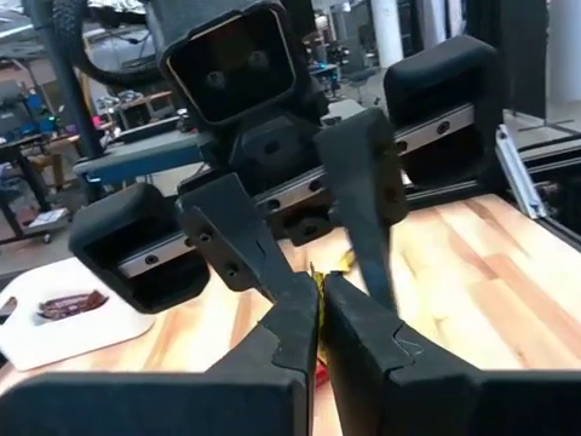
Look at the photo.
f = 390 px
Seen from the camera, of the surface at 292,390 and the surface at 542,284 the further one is the surface at 542,284.
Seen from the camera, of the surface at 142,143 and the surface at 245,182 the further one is the surface at 142,143.
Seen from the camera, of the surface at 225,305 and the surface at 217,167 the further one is the surface at 225,305.
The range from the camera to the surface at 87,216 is 164 mm.
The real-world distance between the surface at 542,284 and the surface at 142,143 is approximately 969 mm.
